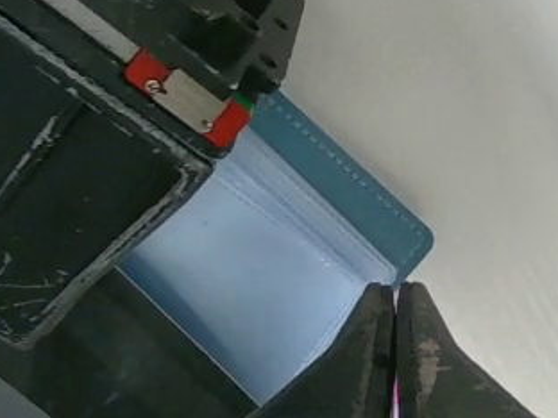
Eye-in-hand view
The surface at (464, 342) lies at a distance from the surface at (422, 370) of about 12.3 cm.
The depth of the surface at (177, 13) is 11.2 cm.
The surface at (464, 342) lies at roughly 21.3 cm from the camera.
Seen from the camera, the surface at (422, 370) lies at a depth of 9.6 cm.
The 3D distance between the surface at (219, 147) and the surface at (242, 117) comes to 0.7 cm.
